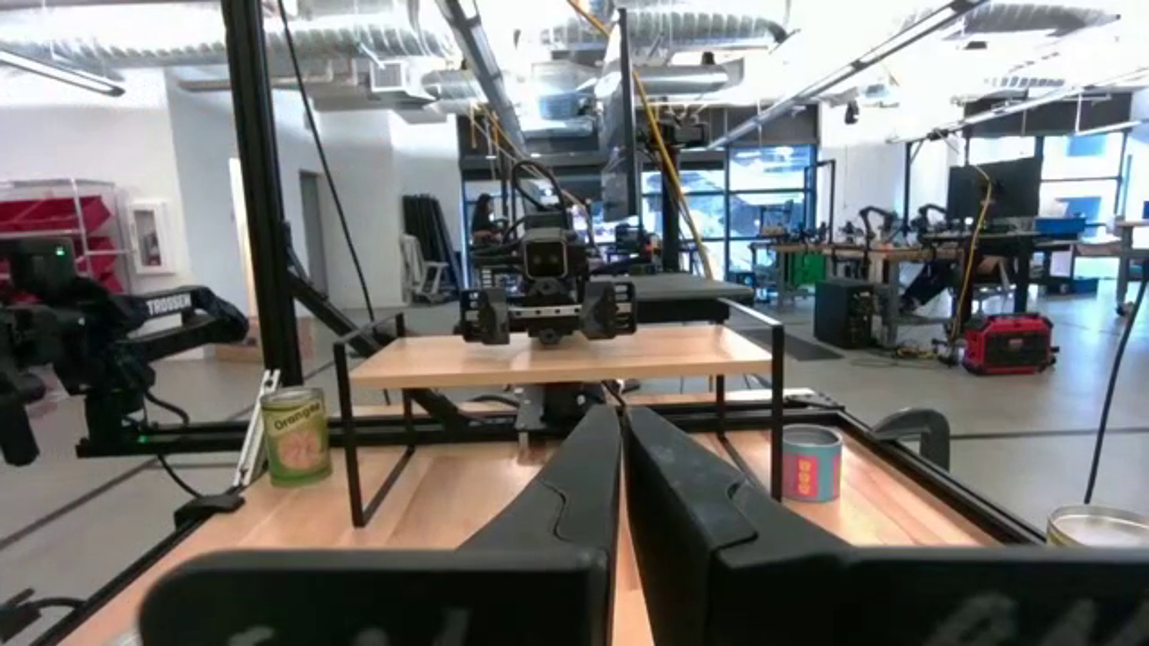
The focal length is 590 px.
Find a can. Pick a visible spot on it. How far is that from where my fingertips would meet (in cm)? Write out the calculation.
Where the fingertips would meet: pixel (626, 427), depth ≈ 10.9 cm
Can: pixel (293, 406), depth ≈ 64.2 cm
Forward = object depth - fingertip depth = 64.2 - 10.9 = 53.3 cm
Right of the fingertips ≈ -31.5 cm
Down from the fingertips ≈ 6.8 cm
Total distance = sqrt(forward^2 + right^2 + down^2) = sqrt(53.3^2 + (-31.5)^2 + 6.8^2) = 62.3 cm
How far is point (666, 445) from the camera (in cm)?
8.6
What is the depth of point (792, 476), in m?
0.572
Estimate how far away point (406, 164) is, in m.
5.527
